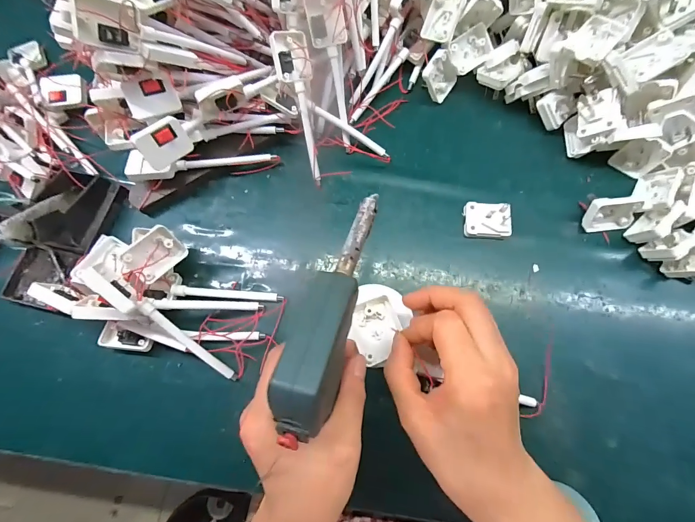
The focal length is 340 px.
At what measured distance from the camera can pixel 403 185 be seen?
15.38 inches

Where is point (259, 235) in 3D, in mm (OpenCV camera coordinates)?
(-96, -28, 382)

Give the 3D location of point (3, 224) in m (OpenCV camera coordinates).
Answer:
(-0.318, -0.035, 0.327)

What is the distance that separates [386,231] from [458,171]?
0.114 m

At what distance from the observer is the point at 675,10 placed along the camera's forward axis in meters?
0.314

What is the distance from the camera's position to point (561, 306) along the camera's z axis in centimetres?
34.3

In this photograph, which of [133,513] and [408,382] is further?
[133,513]

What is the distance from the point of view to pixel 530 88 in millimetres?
372

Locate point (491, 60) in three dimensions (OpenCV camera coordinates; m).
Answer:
(0.168, -0.233, 0.387)

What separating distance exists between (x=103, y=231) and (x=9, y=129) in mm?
173

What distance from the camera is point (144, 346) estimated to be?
0.342 m

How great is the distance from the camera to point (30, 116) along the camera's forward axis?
1.337 ft

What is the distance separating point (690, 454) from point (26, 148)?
749mm

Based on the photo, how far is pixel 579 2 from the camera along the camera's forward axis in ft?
1.060

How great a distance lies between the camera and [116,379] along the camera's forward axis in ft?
1.185

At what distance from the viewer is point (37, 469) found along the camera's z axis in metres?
1.010

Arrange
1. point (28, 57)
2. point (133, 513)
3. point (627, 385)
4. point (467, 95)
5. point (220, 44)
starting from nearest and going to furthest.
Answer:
point (627, 385) → point (220, 44) → point (467, 95) → point (28, 57) → point (133, 513)

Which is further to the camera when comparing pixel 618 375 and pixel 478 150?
pixel 478 150

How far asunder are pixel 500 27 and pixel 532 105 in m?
0.105

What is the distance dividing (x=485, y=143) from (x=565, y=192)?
104 millimetres

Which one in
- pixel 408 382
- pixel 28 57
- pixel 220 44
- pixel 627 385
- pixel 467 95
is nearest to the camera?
pixel 408 382

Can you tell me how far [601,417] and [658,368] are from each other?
7.5 cm

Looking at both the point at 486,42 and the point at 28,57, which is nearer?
the point at 486,42
